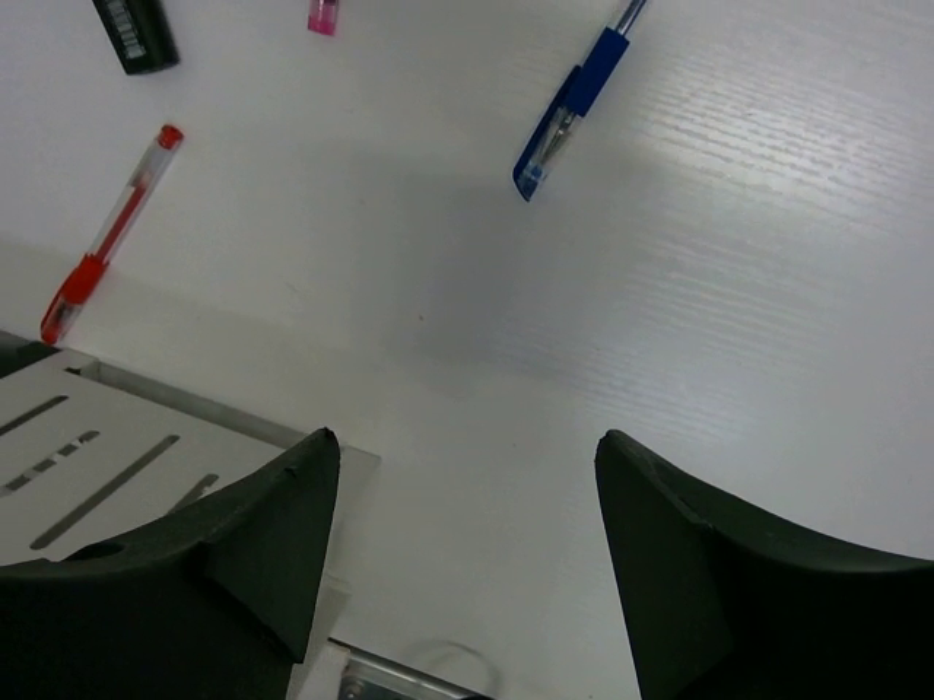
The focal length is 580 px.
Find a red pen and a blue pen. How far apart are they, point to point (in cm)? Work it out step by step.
Red pen: at (76, 290), depth: about 29.1 cm
Blue pen: at (578, 94), depth: about 20.7 cm
Difference across the image: about 25.0 cm
Depth difference = 29.1 - 20.7 = 8.4 cm
Straight-line distance = sqrt(difference across the image^2 + depth difference^2) = sqrt(25.0^2 + 8.4^2) = 26.4 cm
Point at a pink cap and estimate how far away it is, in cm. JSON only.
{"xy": [318, 25], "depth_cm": 21.7}
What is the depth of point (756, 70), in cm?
19.9
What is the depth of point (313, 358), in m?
0.286
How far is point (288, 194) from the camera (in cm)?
25.3
